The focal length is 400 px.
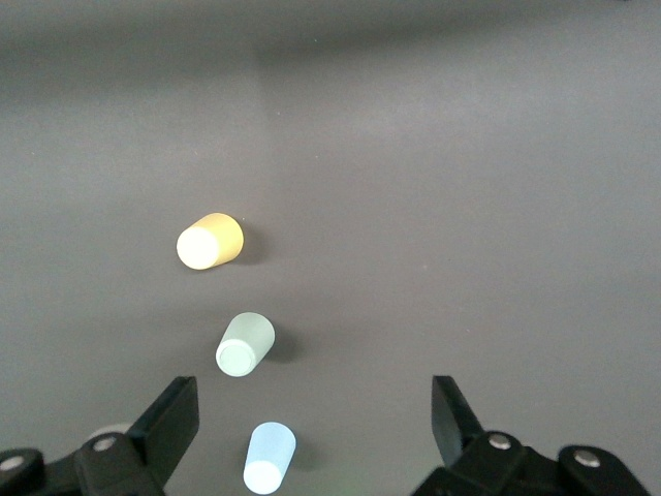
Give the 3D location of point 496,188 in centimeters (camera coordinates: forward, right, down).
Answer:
(57.3, 23.4, -8.8)

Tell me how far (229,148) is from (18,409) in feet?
1.91

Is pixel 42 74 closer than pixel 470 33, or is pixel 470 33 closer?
pixel 470 33

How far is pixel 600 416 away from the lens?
0.64 meters

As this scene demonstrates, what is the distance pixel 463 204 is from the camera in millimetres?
579

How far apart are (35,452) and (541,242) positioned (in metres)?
0.62

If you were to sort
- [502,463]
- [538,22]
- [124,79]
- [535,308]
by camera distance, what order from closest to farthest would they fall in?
[502,463] < [538,22] < [124,79] < [535,308]

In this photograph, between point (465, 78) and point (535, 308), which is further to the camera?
point (535, 308)

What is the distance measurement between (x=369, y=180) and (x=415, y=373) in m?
0.31

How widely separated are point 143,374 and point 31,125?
0.42m

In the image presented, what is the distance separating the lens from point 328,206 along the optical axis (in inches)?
23.15

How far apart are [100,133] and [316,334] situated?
0.44 meters

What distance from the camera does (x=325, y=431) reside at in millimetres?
663

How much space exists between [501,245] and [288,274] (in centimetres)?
32.0

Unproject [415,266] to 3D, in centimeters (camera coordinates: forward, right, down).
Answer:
(60.0, 12.4, 2.5)

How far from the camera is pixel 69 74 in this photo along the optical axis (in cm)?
56.6

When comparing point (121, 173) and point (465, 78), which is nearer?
point (465, 78)

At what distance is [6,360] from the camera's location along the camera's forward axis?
0.66 meters

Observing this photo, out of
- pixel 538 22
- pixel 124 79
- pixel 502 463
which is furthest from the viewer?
pixel 124 79

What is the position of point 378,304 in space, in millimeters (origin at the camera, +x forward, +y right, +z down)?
(615, 69, 84)

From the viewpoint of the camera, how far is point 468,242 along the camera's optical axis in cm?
59.0

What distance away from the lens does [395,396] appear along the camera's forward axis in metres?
0.65

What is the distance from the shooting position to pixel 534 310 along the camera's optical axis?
607 millimetres
